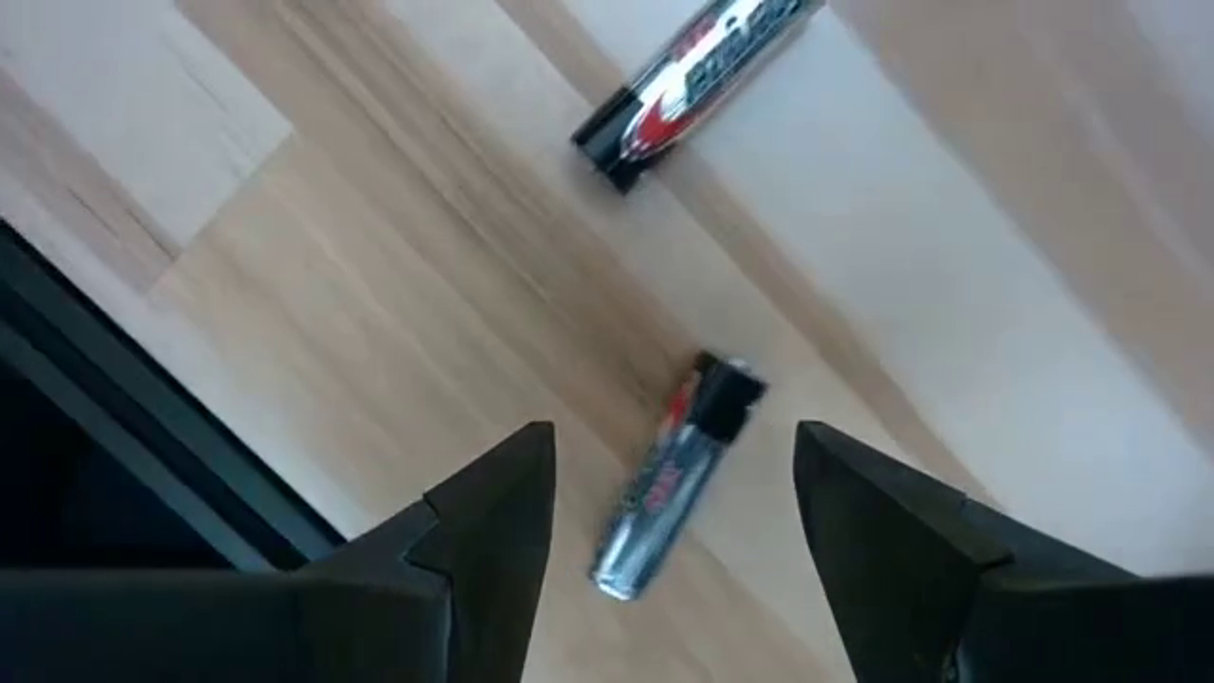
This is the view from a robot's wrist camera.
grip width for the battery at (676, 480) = 0.5 in
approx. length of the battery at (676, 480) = 2.1 in
